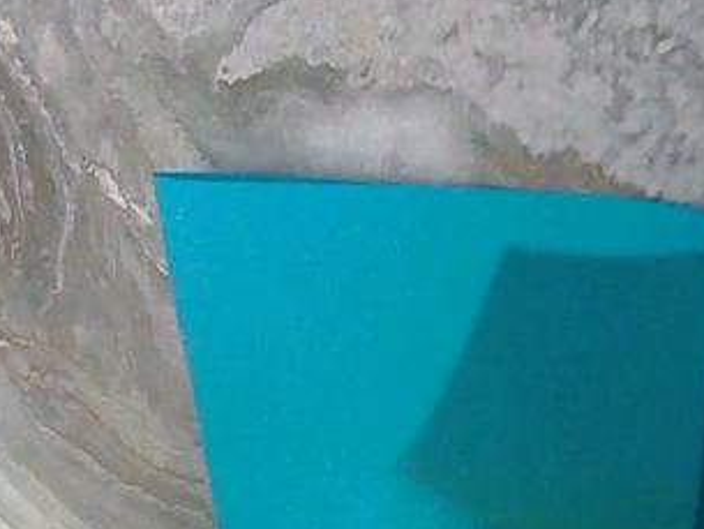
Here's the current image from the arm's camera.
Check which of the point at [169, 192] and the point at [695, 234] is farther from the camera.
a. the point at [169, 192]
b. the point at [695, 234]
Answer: a.
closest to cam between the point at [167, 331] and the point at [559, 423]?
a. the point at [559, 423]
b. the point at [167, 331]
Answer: a.
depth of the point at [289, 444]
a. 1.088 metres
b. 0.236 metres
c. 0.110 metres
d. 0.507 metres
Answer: c.
